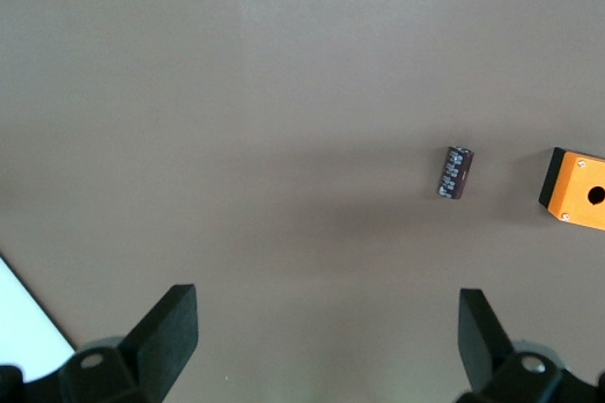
end effector tip to the orange box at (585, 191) distance (cm) = 44.2
